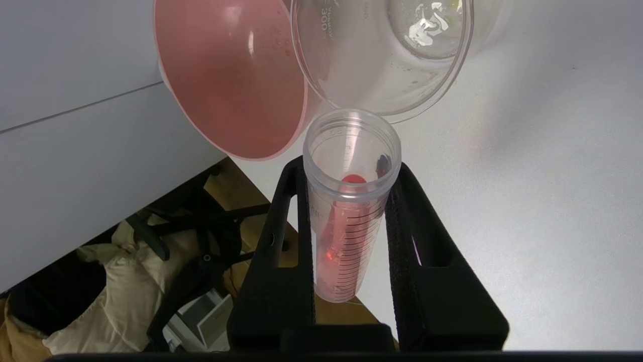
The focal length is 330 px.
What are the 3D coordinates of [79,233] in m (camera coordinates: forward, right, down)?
(0.587, -0.437, 0.100)

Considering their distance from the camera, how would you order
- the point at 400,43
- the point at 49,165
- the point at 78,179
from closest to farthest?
the point at 400,43 < the point at 49,165 < the point at 78,179

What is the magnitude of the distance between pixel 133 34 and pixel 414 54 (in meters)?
0.289

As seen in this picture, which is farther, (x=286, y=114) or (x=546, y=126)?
(x=286, y=114)

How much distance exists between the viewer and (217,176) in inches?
75.48

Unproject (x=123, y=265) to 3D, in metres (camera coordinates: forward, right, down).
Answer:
(0.930, -0.563, 0.250)

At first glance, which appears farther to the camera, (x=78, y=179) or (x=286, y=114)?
(x=78, y=179)

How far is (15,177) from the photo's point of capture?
1.189 ft

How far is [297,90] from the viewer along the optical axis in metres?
0.287

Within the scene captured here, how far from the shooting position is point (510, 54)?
7.92 inches

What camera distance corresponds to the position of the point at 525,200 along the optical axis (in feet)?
0.787

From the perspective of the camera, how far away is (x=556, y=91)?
0.647 ft

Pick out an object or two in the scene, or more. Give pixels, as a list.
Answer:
- clear beaker [381, 60]

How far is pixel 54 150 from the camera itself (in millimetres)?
376

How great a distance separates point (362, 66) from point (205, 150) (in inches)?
23.42

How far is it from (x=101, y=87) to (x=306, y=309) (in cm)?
39.7

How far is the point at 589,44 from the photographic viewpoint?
179 millimetres

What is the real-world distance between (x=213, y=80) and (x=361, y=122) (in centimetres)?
22.5
